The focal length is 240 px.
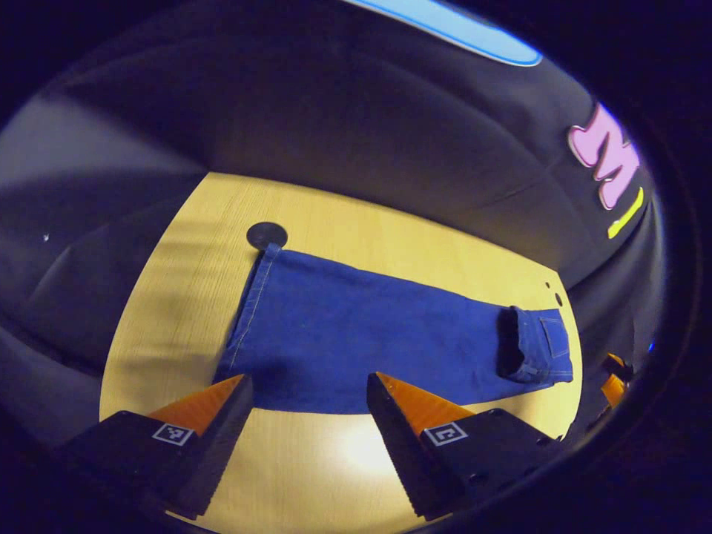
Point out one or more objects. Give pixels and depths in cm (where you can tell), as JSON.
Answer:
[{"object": "black round disc", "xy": [266, 235], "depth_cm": 28.7}, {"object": "cuffs", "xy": [251, 304], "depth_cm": 23.1}, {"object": "yellow wooden table", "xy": [311, 459]}]

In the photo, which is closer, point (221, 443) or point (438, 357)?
point (221, 443)

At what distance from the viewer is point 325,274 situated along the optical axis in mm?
286

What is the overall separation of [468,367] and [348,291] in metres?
0.22

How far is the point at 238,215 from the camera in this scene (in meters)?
0.29

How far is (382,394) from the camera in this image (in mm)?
120

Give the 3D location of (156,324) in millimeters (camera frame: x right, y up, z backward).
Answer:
(-206, -70, -176)

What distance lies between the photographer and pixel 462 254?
0.42 m

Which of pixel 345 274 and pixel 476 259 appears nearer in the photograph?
pixel 345 274

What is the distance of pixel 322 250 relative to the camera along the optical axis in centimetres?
30.7

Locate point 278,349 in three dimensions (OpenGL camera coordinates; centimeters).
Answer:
(-7.6, -9.6, -21.7)

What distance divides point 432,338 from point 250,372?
22.5 centimetres

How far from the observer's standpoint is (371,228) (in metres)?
0.36

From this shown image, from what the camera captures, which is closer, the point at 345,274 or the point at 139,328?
the point at 139,328

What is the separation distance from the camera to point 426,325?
0.30 meters

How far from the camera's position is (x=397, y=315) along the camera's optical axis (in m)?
0.29

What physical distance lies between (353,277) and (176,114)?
329mm

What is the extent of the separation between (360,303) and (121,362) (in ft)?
0.96
